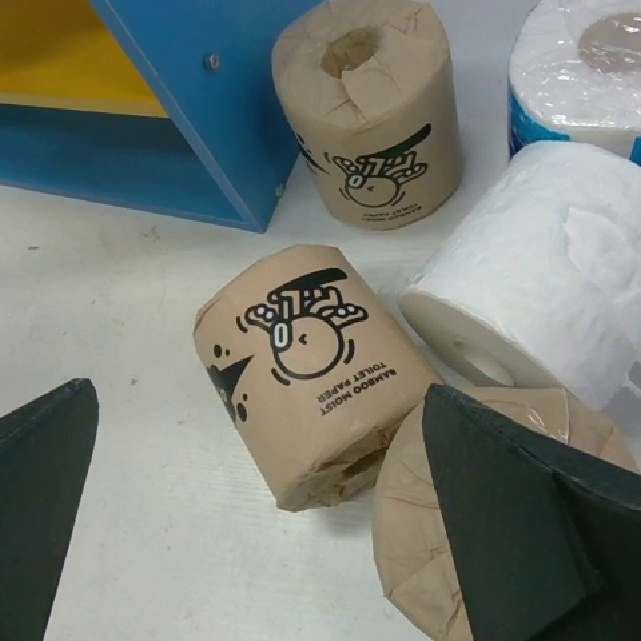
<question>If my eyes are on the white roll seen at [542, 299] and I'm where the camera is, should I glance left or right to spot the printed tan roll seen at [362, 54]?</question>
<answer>left</answer>
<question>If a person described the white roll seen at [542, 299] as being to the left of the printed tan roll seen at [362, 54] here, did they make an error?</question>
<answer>yes</answer>
